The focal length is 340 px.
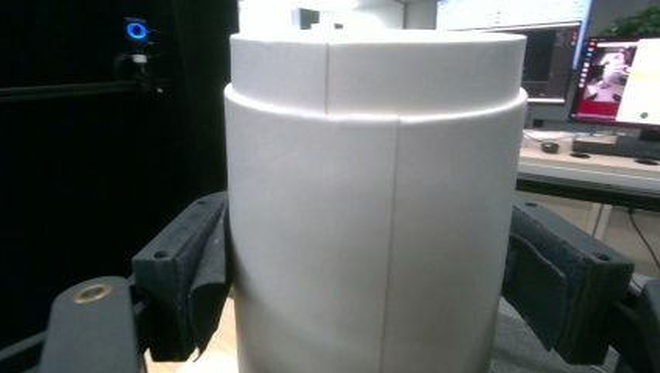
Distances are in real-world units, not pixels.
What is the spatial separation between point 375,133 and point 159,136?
135.9cm

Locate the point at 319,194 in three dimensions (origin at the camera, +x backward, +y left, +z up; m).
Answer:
(-0.054, 0.002, -0.001)

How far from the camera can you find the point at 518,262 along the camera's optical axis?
8.2 cm

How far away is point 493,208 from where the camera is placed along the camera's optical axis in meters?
0.061

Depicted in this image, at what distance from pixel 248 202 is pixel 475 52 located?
0.149 feet

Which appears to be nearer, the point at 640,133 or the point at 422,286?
the point at 422,286

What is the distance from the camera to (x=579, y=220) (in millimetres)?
1344

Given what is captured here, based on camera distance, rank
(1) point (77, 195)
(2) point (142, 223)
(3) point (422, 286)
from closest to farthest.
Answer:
1. (3) point (422, 286)
2. (1) point (77, 195)
3. (2) point (142, 223)

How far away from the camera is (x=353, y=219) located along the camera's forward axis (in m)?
0.054

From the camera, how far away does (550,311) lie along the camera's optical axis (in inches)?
2.88

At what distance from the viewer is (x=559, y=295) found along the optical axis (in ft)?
0.231

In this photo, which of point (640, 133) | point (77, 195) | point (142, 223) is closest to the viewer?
point (77, 195)

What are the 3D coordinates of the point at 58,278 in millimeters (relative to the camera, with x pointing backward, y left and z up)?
(-1015, 823, -279)

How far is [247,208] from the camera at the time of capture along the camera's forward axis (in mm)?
65

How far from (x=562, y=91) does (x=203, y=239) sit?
193.1 cm

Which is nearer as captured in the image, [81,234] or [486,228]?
[486,228]

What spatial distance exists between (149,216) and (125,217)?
0.091 m

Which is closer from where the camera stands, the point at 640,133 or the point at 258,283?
the point at 258,283

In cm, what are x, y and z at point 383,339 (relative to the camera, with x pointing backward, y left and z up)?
(-6.1, -1.0, -2.8)

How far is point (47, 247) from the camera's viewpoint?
38.08 inches

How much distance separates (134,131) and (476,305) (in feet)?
4.338

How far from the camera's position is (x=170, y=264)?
0.204 ft

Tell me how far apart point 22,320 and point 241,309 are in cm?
125.8
